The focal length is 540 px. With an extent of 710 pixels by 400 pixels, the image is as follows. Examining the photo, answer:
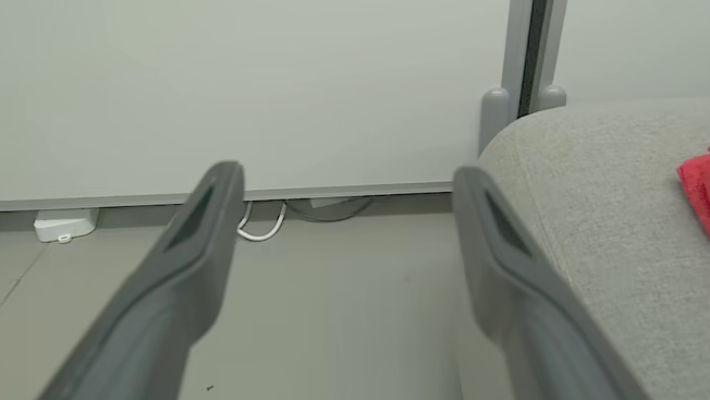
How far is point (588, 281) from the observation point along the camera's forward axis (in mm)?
318

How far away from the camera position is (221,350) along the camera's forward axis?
0.708 metres

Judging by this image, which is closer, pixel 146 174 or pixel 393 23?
pixel 393 23

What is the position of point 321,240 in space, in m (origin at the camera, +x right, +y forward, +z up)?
(-0.056, 0.874, -0.066)

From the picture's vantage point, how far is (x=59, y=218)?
35.18 inches

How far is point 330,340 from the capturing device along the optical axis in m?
0.715

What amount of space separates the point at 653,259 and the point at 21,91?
2.650ft

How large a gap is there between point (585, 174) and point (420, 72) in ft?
1.267

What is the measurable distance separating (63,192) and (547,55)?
77.1 centimetres

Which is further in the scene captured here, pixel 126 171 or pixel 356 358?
pixel 126 171

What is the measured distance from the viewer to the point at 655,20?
0.683 meters

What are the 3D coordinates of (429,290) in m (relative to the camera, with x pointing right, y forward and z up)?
(0.105, 0.775, -0.129)

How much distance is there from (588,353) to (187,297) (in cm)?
5.7

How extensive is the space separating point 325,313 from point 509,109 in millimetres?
393

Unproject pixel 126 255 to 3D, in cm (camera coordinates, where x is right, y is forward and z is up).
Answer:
(-36.9, 86.3, -9.0)

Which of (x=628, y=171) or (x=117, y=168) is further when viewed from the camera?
(x=117, y=168)

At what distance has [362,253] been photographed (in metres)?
0.844

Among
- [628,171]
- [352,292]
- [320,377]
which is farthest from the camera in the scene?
[352,292]

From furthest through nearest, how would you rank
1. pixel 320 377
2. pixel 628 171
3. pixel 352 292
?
pixel 352 292 > pixel 320 377 > pixel 628 171

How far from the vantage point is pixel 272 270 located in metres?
0.821

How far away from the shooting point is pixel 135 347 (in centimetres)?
7.0

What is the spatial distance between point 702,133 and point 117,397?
464 millimetres

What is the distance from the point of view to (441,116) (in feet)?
2.551
